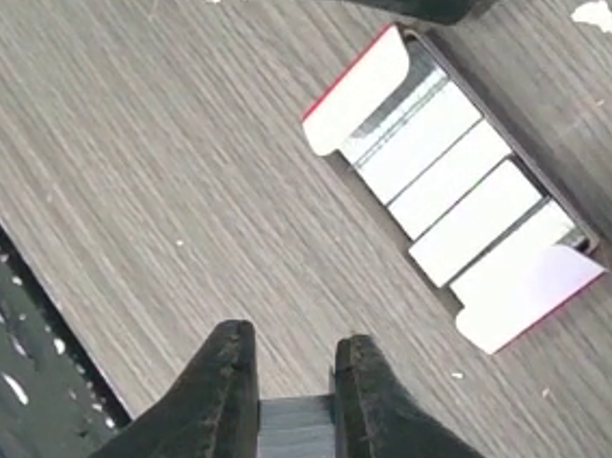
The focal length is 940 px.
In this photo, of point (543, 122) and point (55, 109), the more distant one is point (55, 109).
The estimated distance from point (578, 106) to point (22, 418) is 22.2 cm.
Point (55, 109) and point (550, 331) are 16.8 cm apart.
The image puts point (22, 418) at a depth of 33.3 cm.
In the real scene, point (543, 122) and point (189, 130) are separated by 10.5 cm, point to point.
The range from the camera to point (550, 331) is 23.1 cm.
